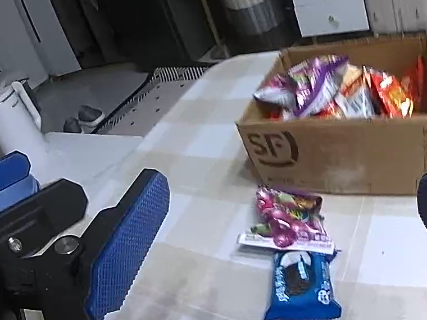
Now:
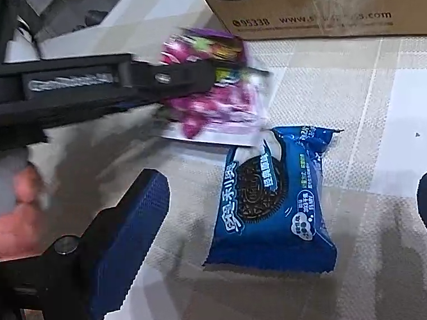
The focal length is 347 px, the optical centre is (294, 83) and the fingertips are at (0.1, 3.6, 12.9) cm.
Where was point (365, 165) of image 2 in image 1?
[354, 268]
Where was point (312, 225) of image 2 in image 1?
[329, 296]
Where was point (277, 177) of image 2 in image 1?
[308, 273]
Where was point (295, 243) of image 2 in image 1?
[319, 306]
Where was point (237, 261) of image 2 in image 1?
[284, 317]
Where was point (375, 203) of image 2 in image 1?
[360, 287]
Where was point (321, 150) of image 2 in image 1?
[330, 260]
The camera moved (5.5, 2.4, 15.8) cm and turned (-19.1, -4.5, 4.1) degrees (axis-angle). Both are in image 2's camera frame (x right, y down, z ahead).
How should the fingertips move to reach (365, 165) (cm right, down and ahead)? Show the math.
In image 1: (354, 268)
Lens distortion: too large to triangulate
Estimated depth ≈ 18.2 cm
Right of the camera ≈ 3.9 cm
Down from the camera ≈ 4.5 cm
Offset = (right, down, depth) - fingertips = (3.9, 4.5, 18.2) - (0.1, 3.6, 12.9) = (3.8, 0.9, 5.3) cm
If I closed now, would that point be between the fingertips? no
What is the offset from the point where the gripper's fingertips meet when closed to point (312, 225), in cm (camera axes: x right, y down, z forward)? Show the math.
In image 1: (329, 296)
Lens distortion: too large to triangulate
Estimated depth ≈ 14.6 cm
Right of the camera ≈ 0.8 cm
Down from the camera ≈ 6.4 cm
Offset = (right, down, depth) - fingertips = (0.8, 6.4, 14.6) - (0.1, 3.6, 12.9) = (0.7, 2.8, 1.7) cm
If I closed now, would that point be between the fingertips? no
